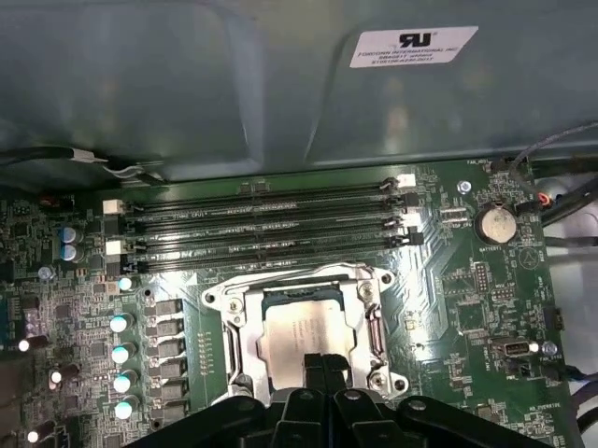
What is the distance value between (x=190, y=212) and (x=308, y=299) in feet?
0.253

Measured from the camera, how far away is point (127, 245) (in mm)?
179

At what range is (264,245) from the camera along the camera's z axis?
197mm

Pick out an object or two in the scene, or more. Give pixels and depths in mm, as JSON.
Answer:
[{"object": "case wall", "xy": [186, 84], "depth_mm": 111}, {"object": "cpu cover", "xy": [297, 279], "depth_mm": 195}, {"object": "green motherboard", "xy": [449, 307], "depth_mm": 202}, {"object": "coin battery", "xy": [495, 221], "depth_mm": 203}]

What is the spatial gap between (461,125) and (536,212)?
0.282 feet

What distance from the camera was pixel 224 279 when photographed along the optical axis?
195mm

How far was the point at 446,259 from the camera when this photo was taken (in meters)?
0.205

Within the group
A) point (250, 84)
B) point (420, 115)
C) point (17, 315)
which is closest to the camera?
point (250, 84)

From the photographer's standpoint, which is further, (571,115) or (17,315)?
(17,315)

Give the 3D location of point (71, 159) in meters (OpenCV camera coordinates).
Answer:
(-0.092, -0.028, 0.150)

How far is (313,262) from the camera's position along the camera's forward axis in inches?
7.81

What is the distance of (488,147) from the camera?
202mm

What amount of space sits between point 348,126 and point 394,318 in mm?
107

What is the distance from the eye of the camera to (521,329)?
8.04 inches

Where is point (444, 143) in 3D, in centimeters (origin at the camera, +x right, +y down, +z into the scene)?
(7.5, -4.3, 18.7)

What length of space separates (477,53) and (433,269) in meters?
0.125

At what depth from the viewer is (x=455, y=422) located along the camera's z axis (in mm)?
96

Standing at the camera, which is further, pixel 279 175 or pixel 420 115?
pixel 279 175
